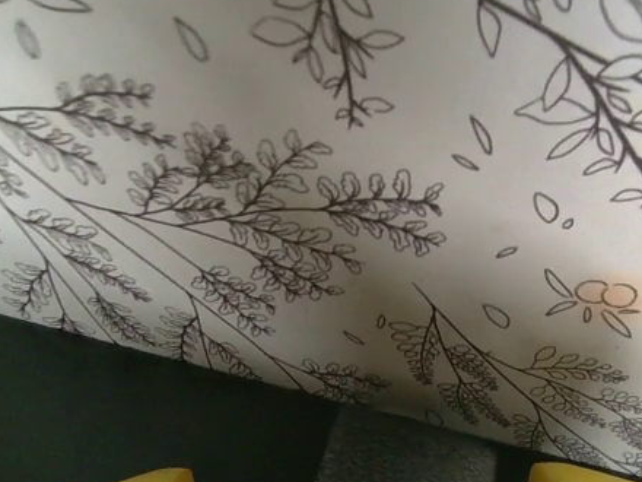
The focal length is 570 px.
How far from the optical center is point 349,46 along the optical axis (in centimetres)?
6.8

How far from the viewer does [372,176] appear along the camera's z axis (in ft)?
0.261

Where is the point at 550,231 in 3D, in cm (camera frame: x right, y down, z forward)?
(3.2, -0.1, 7.8)

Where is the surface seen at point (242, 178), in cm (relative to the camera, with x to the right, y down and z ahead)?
(-1.2, -0.9, 8.6)

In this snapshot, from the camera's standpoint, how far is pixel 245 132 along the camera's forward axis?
8.0 cm

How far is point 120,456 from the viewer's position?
0.112 meters

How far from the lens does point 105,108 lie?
84 mm

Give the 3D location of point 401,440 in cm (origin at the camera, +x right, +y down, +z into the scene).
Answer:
(1.5, 3.6, 10.1)

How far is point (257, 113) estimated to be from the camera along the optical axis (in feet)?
0.254

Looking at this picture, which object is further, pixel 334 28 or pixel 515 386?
pixel 515 386

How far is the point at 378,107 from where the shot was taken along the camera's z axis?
0.236 ft

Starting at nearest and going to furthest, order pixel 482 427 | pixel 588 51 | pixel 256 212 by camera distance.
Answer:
pixel 588 51, pixel 256 212, pixel 482 427

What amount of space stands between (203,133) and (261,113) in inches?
0.40

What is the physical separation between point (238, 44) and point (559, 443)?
9.8 cm

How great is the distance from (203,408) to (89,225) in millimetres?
45

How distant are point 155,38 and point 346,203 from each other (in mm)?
33

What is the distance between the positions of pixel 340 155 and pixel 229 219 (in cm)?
2.4

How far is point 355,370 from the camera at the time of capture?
114 millimetres

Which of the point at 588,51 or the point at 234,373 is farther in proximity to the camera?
the point at 234,373

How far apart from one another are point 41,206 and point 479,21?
3.13 inches

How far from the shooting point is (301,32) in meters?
0.068

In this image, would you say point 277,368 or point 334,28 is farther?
point 277,368

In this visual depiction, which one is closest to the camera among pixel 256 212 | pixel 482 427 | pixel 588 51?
pixel 588 51
